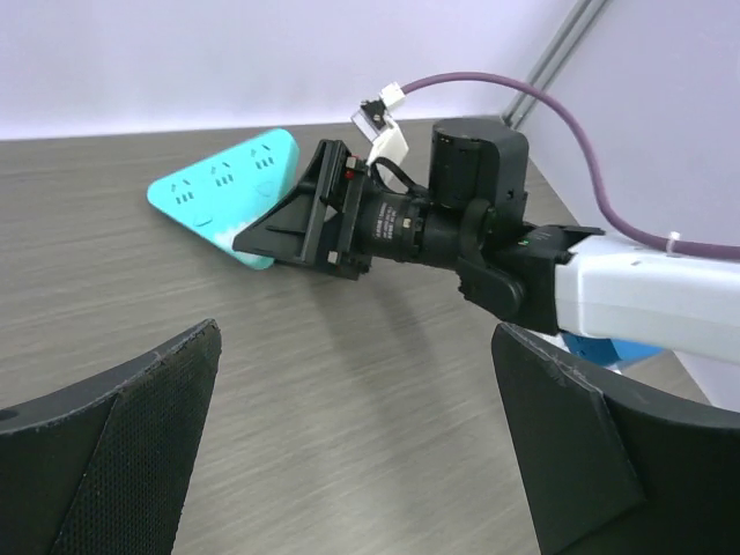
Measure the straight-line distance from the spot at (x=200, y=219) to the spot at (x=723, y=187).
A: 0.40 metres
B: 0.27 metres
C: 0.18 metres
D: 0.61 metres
D
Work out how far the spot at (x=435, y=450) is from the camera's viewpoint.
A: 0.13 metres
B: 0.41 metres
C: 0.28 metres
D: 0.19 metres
B
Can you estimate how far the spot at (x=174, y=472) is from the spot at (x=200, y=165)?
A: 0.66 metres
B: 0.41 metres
B
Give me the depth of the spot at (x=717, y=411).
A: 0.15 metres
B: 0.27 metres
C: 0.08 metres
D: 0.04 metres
C
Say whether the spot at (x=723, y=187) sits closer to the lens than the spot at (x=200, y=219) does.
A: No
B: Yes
A
